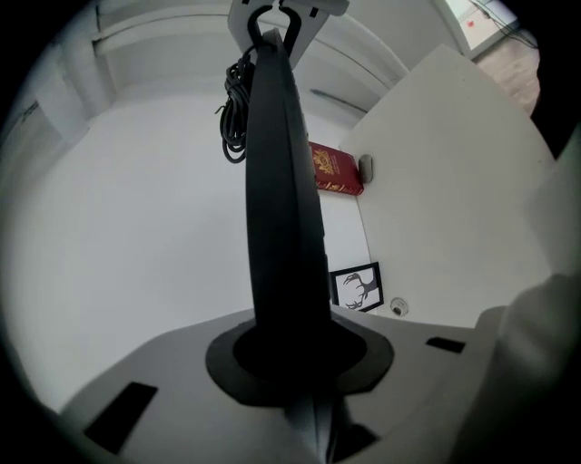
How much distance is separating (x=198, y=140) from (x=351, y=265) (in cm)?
65.6

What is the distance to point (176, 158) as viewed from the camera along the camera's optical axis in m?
0.303

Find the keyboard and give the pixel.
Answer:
(278, 209)

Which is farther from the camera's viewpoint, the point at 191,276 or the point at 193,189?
the point at 193,189

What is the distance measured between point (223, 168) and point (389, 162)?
522mm

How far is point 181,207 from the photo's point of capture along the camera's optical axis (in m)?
0.286

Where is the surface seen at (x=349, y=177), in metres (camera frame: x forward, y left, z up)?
(0.463, -0.213, 0.211)

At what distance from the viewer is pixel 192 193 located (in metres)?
0.304

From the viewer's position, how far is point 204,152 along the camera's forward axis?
34.1 cm

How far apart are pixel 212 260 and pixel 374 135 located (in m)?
0.656

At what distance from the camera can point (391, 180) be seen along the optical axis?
370mm

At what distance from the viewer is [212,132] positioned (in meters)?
0.365

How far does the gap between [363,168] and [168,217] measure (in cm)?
63.5

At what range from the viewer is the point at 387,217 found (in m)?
0.403

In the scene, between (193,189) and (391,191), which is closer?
(193,189)

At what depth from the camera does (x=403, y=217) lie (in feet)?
1.143

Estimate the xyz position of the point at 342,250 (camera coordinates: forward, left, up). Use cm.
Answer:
(43.3, -16.9, -5.5)

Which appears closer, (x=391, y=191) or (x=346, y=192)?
(x=391, y=191)
